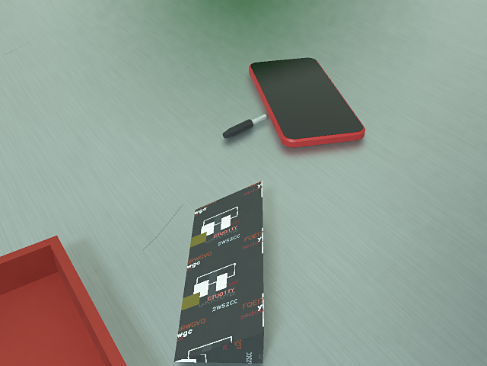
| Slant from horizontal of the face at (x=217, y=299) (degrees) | 29° |
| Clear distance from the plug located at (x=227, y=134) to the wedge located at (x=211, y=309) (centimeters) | 8.7 cm |
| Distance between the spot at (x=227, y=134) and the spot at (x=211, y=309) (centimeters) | 18.3 cm |
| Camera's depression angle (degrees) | 37° |
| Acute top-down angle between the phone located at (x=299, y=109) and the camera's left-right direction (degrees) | 79° |
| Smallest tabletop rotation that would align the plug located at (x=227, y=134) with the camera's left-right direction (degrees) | 42° |
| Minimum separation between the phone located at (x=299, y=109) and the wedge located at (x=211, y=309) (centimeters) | 8.0 cm |
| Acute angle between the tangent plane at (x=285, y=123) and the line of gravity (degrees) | 90° |
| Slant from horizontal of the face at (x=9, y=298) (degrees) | 0° |
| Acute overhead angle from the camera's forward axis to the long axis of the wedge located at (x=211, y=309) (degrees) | 1° |
